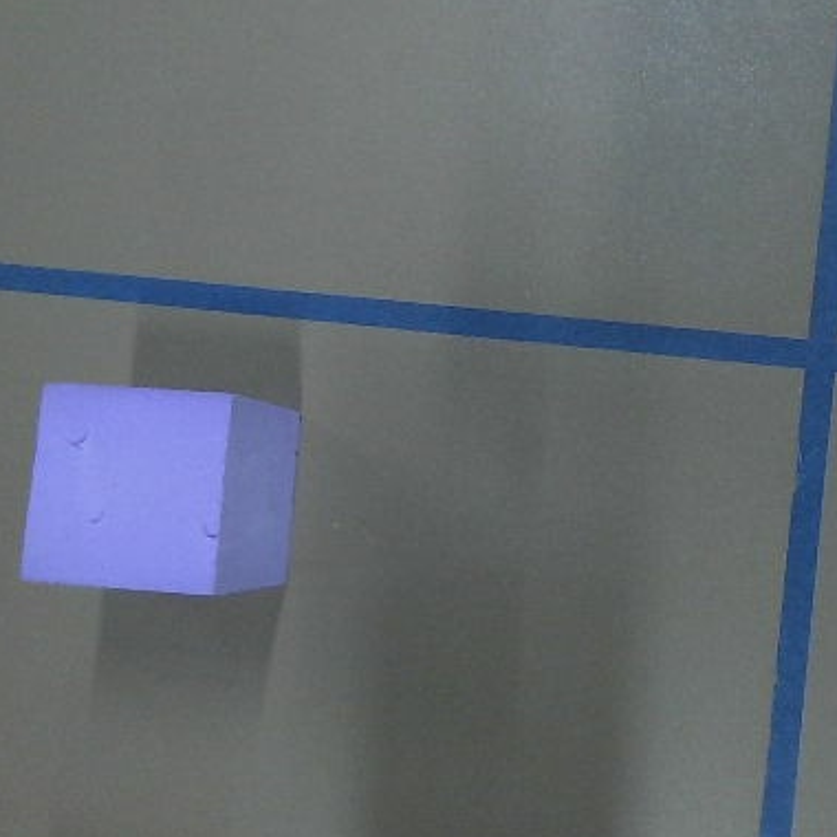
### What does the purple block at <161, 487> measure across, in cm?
About 8 centimeters across.

